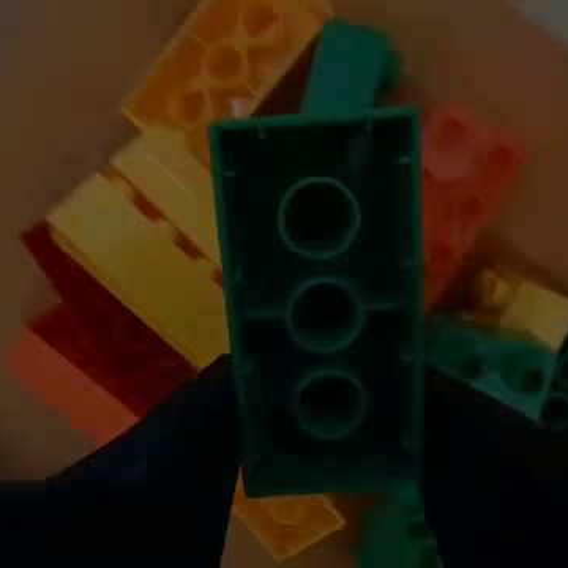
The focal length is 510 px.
Q: Would pushing the yellow brick near (120, 243) to the right, as seen from the camera, move it toward the green brick near (316, 175)?
A: yes
Q: Measuring x from the photo's centre, increasing to the right, is the yellow brick near (120, 243)'s horizontal error positive or negative?
A: negative
